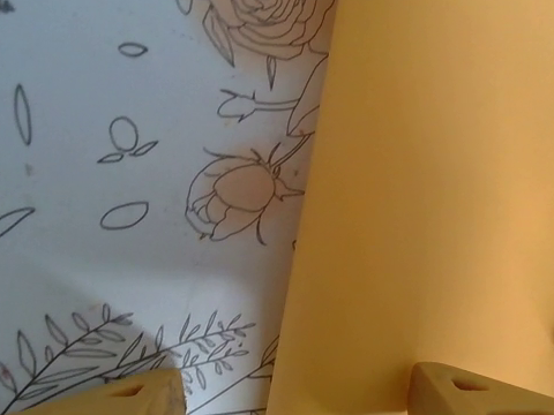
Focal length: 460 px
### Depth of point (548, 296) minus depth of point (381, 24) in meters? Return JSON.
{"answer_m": 0.024}

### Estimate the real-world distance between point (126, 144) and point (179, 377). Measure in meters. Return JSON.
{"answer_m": 0.047}

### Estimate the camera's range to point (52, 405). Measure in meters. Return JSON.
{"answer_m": 0.075}

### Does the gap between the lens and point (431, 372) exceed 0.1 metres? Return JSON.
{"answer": false}

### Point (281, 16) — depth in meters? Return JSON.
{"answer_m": 0.085}

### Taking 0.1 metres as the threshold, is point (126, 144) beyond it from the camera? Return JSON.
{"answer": false}

